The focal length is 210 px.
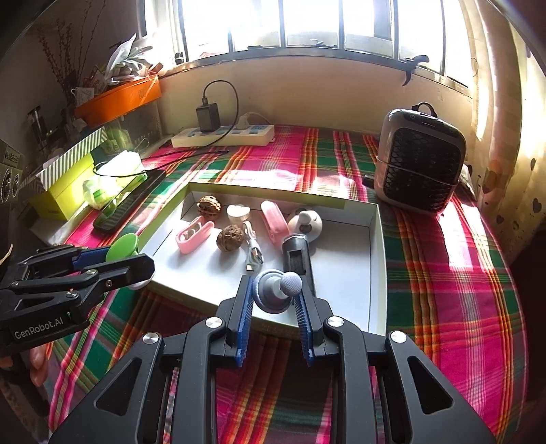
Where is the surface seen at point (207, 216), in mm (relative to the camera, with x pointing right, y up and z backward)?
(-77, 16, -245)

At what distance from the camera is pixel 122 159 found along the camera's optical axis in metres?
0.33

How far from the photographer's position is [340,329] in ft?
0.24

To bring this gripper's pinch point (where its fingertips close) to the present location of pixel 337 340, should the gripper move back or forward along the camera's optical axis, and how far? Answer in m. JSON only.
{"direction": "back", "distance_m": 0.059}

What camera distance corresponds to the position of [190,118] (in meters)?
0.54

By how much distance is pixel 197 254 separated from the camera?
8.62 inches

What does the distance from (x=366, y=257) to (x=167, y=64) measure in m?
0.68

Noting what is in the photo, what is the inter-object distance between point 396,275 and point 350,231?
7.3 cm

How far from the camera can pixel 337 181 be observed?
11.93 inches

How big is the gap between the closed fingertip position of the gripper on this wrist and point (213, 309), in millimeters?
55

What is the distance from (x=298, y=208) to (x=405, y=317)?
0.528ft

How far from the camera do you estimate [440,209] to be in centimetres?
21.3

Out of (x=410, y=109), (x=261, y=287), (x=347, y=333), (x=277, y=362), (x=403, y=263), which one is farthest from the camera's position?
(x=410, y=109)

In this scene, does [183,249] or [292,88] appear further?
[292,88]

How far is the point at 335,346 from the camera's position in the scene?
0.226ft

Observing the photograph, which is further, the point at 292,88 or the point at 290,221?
the point at 292,88

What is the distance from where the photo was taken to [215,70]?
43.0 cm

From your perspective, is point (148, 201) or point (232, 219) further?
point (148, 201)

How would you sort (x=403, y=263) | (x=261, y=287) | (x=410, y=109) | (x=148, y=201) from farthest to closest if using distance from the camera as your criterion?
(x=410, y=109)
(x=148, y=201)
(x=403, y=263)
(x=261, y=287)

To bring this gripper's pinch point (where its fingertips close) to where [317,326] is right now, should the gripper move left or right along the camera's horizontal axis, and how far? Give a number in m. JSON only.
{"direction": "right", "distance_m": 0.017}

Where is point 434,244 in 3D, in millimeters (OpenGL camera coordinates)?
(206, -19, -207)

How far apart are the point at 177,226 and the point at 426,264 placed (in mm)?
307

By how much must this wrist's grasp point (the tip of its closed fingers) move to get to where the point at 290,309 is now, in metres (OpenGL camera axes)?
(0.016, -0.032, -0.041)

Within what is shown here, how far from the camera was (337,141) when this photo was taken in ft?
1.40

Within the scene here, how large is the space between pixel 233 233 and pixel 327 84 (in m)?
0.44

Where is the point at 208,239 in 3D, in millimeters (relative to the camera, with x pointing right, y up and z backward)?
(-72, -12, -234)

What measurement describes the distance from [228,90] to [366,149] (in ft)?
1.25
